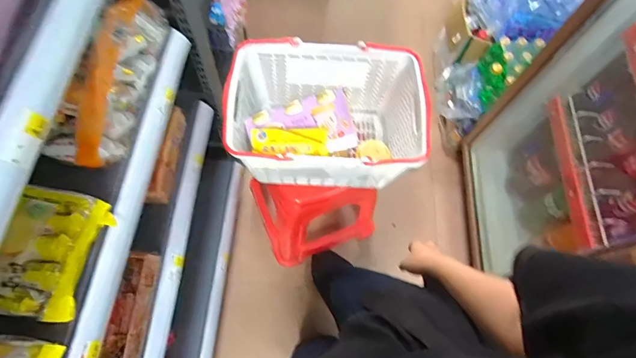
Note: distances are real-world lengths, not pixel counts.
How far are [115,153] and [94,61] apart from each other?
147 millimetres

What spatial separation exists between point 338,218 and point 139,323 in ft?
2.680

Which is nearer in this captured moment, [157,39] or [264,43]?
[157,39]

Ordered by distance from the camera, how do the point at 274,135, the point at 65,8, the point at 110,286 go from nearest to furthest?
the point at 65,8 < the point at 110,286 < the point at 274,135

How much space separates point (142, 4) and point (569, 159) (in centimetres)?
109.9

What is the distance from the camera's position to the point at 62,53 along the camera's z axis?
17.15 inches

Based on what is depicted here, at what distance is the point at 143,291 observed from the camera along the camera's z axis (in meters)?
0.752

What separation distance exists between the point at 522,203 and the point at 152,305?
4.062ft

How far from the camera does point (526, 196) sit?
4.376 ft

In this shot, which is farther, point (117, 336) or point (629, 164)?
point (629, 164)

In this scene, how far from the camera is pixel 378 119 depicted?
1.049 metres

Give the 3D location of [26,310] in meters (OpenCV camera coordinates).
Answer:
(-0.382, 0.172, 0.479)

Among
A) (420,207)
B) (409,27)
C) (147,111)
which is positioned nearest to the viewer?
(147,111)

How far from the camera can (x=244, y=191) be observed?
1334mm

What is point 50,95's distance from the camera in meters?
0.413

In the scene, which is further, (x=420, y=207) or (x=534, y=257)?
(x=420, y=207)

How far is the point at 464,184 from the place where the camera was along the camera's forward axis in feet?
4.669

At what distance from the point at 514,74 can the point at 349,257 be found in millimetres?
869

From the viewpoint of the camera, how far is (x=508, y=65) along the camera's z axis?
1.260 m

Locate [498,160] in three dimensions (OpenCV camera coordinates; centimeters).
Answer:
(67.4, -7.1, 136.3)

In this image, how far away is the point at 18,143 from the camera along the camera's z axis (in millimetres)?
371

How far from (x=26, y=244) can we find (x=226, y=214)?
75.4 cm

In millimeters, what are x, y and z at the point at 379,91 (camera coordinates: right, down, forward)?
(165, -238, 989)
